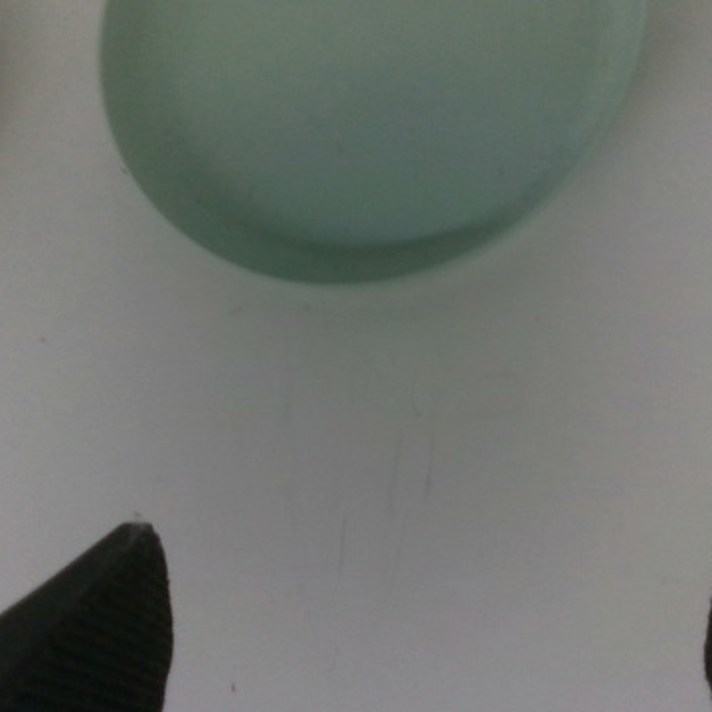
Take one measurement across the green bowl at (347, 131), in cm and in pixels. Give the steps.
Real size ≈ 15.9 cm
Opposite edges: (117, 141), (590, 141)
Size in pixels = 590 - 117 = 473 px
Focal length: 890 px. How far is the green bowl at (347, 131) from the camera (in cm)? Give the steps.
Depth = focal length * real size / size in pixels = 890 * 15.9 / 473 = 29.9 cm
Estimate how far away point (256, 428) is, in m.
0.29
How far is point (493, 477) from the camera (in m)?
0.27
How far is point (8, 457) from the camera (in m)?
0.31
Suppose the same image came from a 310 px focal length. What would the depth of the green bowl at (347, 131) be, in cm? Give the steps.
Depth = focal length * real size / size in pixels = 310 * 15.9 / 473 = 10.4 cm
